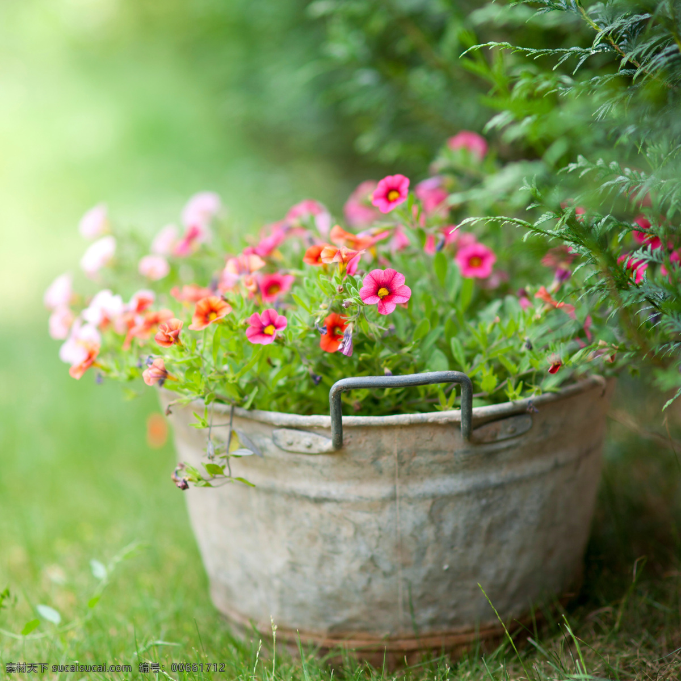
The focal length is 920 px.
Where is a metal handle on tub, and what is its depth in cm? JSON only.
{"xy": [401, 383], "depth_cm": 71.7}
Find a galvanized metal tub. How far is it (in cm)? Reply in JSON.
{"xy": [399, 520], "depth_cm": 78.1}
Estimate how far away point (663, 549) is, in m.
0.980
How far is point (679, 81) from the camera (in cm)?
71.5
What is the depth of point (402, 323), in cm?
81.2
